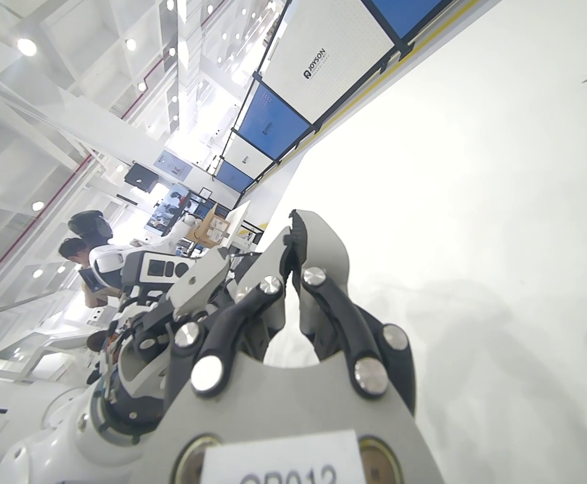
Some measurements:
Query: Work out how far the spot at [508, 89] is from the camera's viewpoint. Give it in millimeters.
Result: Roughly 187 mm
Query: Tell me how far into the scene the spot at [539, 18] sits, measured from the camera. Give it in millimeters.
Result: Roughly 189 mm
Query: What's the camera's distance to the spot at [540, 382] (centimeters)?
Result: Roughly 11 cm
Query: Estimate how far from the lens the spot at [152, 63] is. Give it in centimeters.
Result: Roughly 498 cm
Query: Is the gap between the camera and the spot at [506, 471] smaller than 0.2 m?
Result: Yes
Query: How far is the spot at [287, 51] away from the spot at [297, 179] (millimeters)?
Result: Roughly 2431 mm
